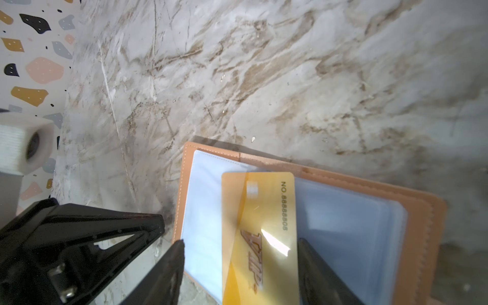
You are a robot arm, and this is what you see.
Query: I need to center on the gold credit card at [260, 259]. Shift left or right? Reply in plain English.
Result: The gold credit card at [260, 259]? right.
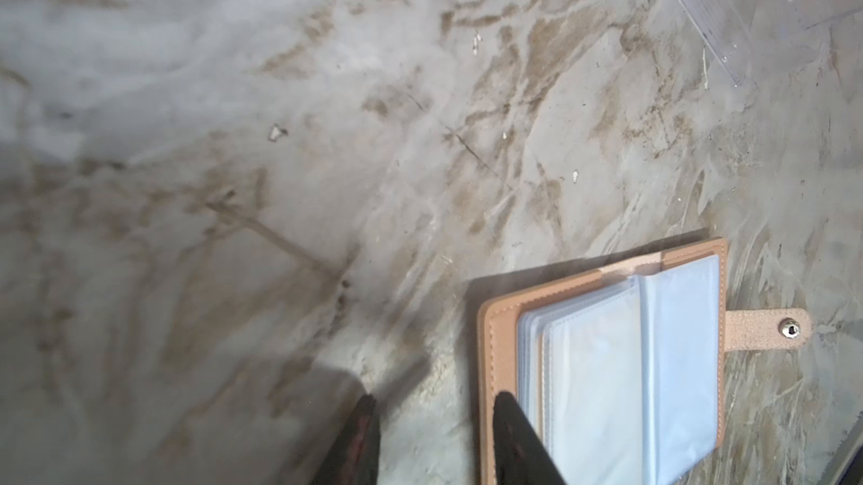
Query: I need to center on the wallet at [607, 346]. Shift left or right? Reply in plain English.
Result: The wallet at [607, 346]? right.
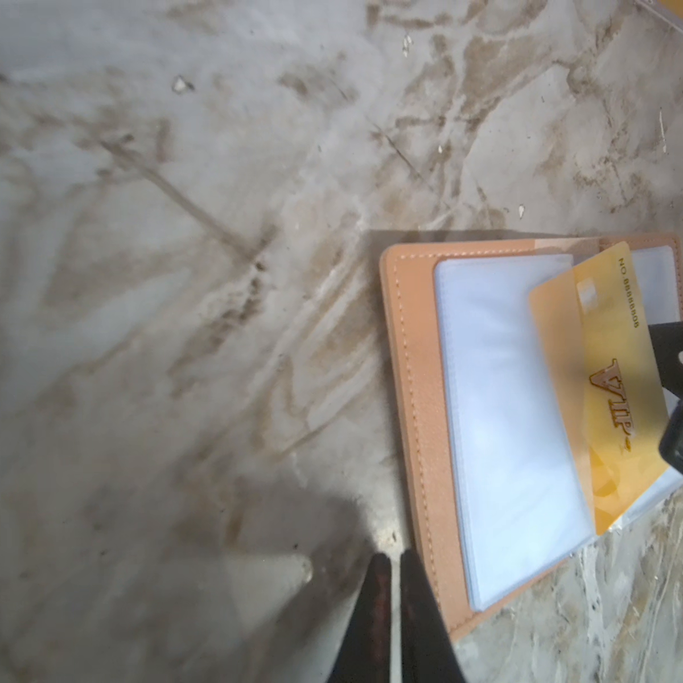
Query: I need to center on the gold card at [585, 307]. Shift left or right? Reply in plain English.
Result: The gold card at [585, 307]? right.
